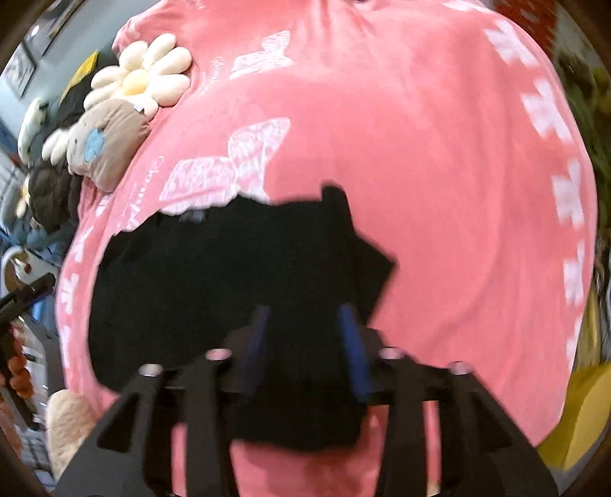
At what distance from the camera does the surface at x=115, y=147 appear in cm? Digits only. 46
How far does the surface at x=115, y=147 sit from the surface at x=390, y=127 in cm? Digits only. 69
What distance separates the surface at x=390, y=101 from the camera in cm? Digits only. 36
